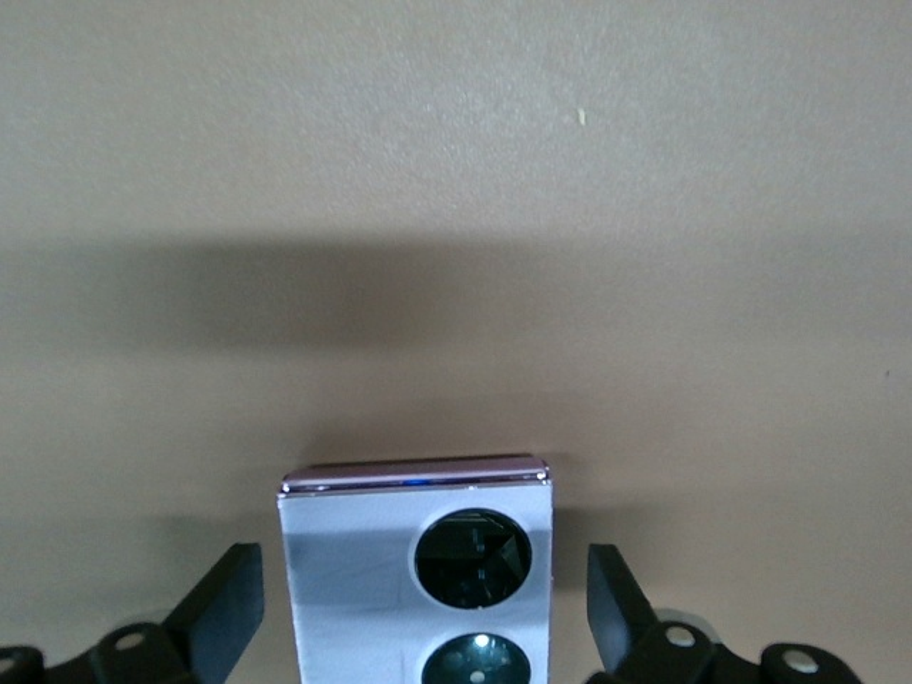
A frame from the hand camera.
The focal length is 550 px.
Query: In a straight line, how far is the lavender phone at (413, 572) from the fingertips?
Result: 1.4 centimetres
